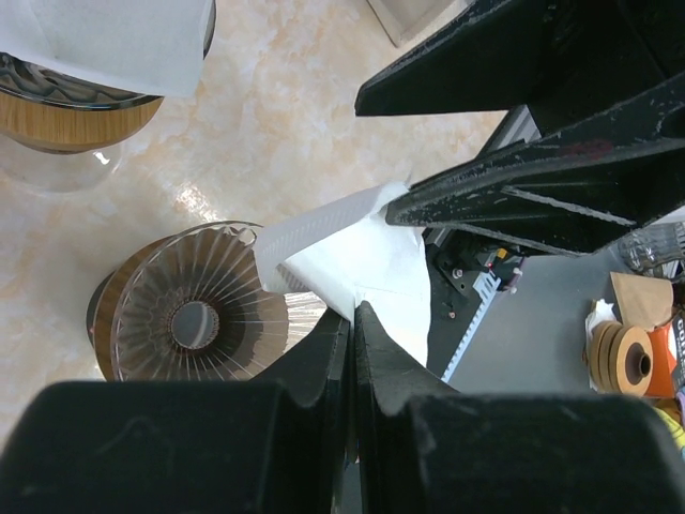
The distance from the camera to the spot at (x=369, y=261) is 0.139 metres.
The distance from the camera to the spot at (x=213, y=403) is 0.033 metres.
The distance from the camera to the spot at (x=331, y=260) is 0.128 metres.
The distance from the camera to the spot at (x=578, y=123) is 0.111 metres.
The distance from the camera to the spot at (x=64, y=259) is 0.305 metres.
